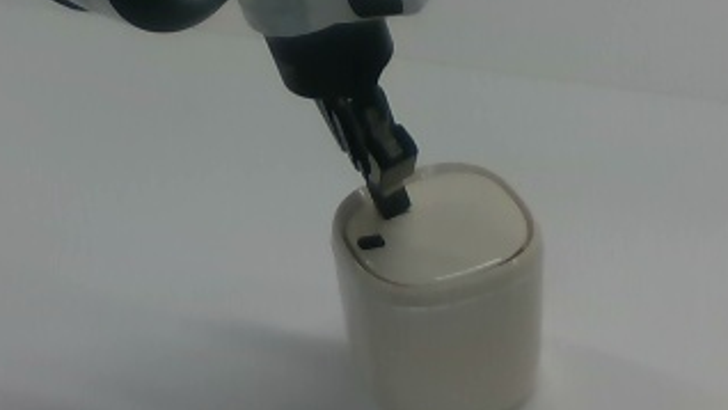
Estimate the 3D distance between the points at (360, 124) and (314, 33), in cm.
6.7
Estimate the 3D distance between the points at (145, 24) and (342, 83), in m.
0.16
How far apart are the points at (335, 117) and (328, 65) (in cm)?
5.2
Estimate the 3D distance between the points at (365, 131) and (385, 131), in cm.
1.3
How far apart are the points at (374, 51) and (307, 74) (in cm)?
4.3
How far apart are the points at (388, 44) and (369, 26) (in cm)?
2.7
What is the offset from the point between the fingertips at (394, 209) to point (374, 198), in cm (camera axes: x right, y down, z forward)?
-1.6, -0.9, -1.6
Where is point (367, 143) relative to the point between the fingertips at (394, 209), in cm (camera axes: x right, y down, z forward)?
-2.5, -4.7, -6.8
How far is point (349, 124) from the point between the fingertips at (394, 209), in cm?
9.7
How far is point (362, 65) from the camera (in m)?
0.85
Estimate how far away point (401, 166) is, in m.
0.88
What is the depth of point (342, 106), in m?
0.88
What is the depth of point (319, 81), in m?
0.85
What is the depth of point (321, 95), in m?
0.85
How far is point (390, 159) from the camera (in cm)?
85.6
